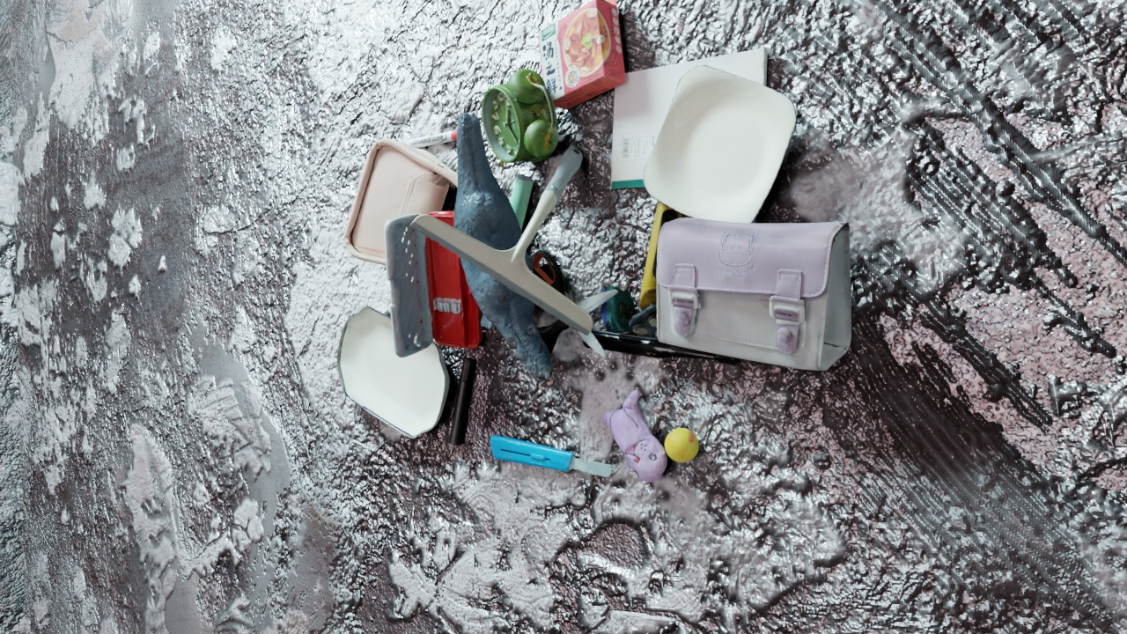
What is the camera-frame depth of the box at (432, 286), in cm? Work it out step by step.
Opposite edges: (405, 216), (420, 350)
True span parallel to the image plane ≈ 19.0 cm
Span in the image = √((420 - 405)² + (350 - 216)²) = 135 px
Focal length ≈ 810 px
Depth = focal length × true span / span in the image = 810 × 19.0 / 135 = 114.0 cm
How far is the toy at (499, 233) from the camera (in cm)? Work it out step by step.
Opposite edges: (468, 113), (531, 373)
True span parallel to the image plane ≈ 35.2 cm
Span in the image = √((531 - 468)² + (373 - 113)²) = 268 px
Depth = focal length × true span / span in the image = 810 × 35.2 / 268 = 106.4 cm
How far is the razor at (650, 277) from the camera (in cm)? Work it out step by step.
Opposite edges: (669, 208), (641, 334)
True span parallel to the image plane ≈ 15.5 cm
Span in the image = √((669 - 641)² + (334 - 208)²) = 129 px
Depth = focal length × true span / span in the image = 810 × 15.5 / 129 = 97.3 cm
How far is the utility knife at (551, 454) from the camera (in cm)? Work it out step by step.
Opposite edges: (490, 445), (613, 473)
True span parallel to the image plane ≈ 17.1 cm
Span in the image = √((613 - 490)² + (473 - 445)²) = 126 px
Depth = focal length × true span / span in the image = 810 × 17.1 / 126 = 109.9 cm
